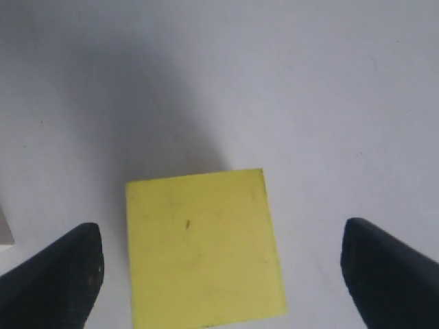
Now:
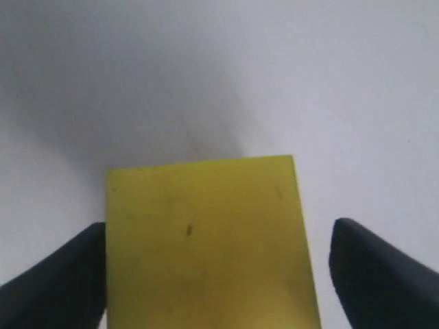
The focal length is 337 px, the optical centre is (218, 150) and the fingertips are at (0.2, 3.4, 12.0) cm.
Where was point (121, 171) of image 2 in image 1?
[135, 183]
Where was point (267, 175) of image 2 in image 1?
[243, 184]
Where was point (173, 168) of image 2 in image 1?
[175, 180]
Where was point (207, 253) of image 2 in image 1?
[201, 241]
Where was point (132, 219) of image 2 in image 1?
[146, 218]
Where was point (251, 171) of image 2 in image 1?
[231, 181]
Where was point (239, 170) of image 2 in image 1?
[223, 181]
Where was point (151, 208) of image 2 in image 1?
[160, 209]
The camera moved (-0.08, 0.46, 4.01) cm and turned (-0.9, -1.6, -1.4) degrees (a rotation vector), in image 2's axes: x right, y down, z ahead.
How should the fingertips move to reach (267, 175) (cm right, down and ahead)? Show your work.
Same point in image 1: (243, 184)
Lens distortion: small
Without the rotation = (243, 184) rotated by (0.9, 1.6, 1.4) degrees = (252, 179)
Parallax in x = 252 - 267 = -15 px
Pixels from centre = 252 - 218 = 34 px
Depth = (focal length * move right - pixels from centre * move ahead) / parallax = (337 * (-0.08) - 34 * 4.01) / (-15) = (-26.96 - 136.34) / (-15) = -163.3 / (-15) = 10.9 cm
Right of the camera = (x - centre x) * depth / focal length = (267 - 218) * 10.9 / 337 = 1.6 cm
Down from the camera = (y - centre y) * depth / focal length = (175 - 150) * 10.9 / 337 = 0.8 cm
Offset = (right, down, depth) - fingertips = (1.6, 0.8, 10.9) - (0.2, 3.4, 12.0) = (1.4, -2.6, -1.1) cm
Between the fingers? no
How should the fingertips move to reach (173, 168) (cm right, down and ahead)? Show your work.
Same point in image 1: (175, 180)
Lens distortion: small
Without the rotation = (175, 180) rotated by (0.9, 1.6, 1.4) degrees = (184, 174)
Parallax in x = 184 - 173 = 11 px
Pixels from centre = 184 - 218 = -34 px
Depth = (focal length * move right - pixels from centre * move ahead) / parallax = (337 * (-0.08) - (-34) * 4.01) / 11 = (-26.96 - (-136.34)) / 11 = 109.38 / 11 = 9.9 cm
Right of the camera = (x - centre x) * depth / focal length = (173 - 218) * 9.9 / 337 = -1.3 cm
Down from the camera = (y - centre y) * depth / focal length = (168 - 150) * 9.9 / 337 = 0.5 cm
Offset = (right, down, depth) - fingertips = (-1.3, 0.5, 9.9) - (0.2, 3.4, 12.0) = (-1.5, -2.9, -2.1) cm
Between the fingers? no
